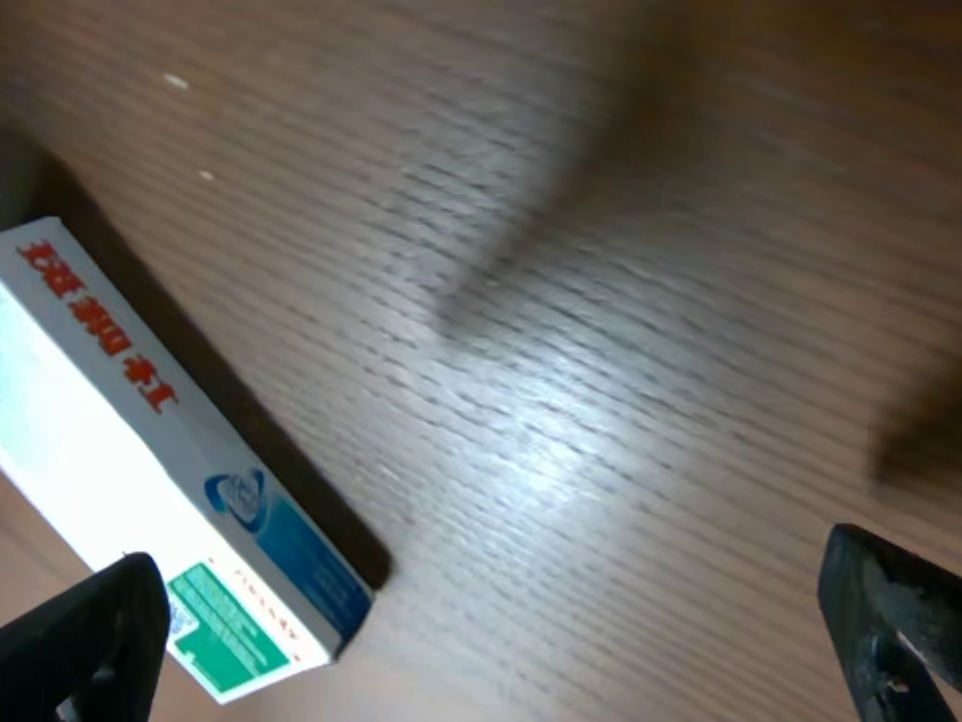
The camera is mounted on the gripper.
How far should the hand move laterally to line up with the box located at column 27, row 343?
4.0 in left.
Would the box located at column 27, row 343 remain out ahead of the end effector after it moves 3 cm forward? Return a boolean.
True
